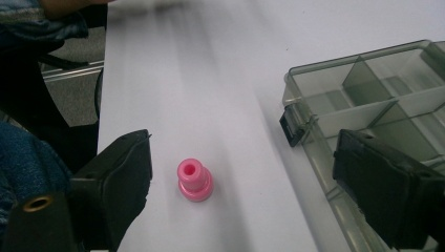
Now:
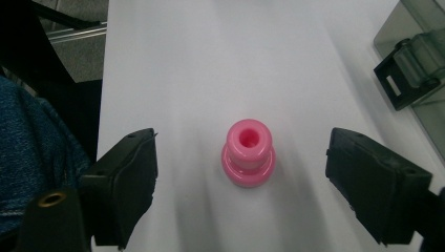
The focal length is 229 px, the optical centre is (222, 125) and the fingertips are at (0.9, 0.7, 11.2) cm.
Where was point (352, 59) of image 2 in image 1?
[269, 113]
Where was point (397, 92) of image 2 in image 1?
[291, 135]
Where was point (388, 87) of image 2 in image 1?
[287, 132]
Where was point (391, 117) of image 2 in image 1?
[291, 151]
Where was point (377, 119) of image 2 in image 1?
[282, 153]
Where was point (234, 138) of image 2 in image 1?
[181, 170]
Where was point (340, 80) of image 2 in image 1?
[261, 127]
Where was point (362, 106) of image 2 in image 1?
[273, 145]
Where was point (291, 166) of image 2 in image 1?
[226, 186]
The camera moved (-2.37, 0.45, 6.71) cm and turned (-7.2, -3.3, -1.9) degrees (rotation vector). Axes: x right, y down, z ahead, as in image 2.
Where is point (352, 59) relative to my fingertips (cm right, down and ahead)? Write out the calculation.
In image 1: (269, 113)
Lens distortion: small
With the camera's turn undone = (269, 113) rotated by (7.2, 3.3, 1.9) degrees = (285, 85)
Shift in x = 285 − 352 = -67 px
Pixels from centre = 285 − 222 = 63 px
Depth = (focal length × move right − pixels from centre × move ahead) / shift = (229 × (-2.37) − 63 × 6.71) / (-67) = (-542.73 − 422.73) / (-67) = -965.46 / (-67) = 14.4 cm
Right of the camera = (x − centre x) × depth / focal length = (352 − 222) × 14.4 / 229 = 8.2 cm
Down from the camera = (y − centre y) × depth / focal length = (59 − 125) × 14.4 / 229 = -4.2 cm
Offset = (right, down, depth) − fingertips = (8.2, -4.2, 14.4) − (0.9, 0.7, 11.2) = (7.3, -4.9, 3.2) cm
If I closed now, would that point be between the fingertips? no
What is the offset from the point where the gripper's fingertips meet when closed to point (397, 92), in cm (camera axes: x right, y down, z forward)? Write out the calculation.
In image 1: (291, 135)
Lens distortion: small
With the camera's turn undone = (291, 135) rotated by (7.2, 3.3, 1.9) degrees = (306, 109)
Shift in x = 306 − 397 = -91 px
Pixels from centre = 306 − 222 = 84 px
Depth = (focal length × move right − pixels from centre × move ahead) / shift = (229 × (-2.37) − 84 × 6.71) / (-91) = (-542.73 − 563.64) / (-91) = -1106.37 / (-91) = 12.2 cm
Right of the camera = (x − centre x) × depth / focal length = (397 − 222) × 12.2 / 229 = 9.3 cm
Down from the camera = (y − centre y) × depth / focal length = (92 − 125) × 12.2 / 229 = -1.8 cm
Offset = (right, down, depth) − fingertips = (9.3, -1.8, 12.2) − (0.9, 0.7, 11.2) = (8.4, -2.5, 1.0) cm
If I closed now, would that point be between the fingertips? no
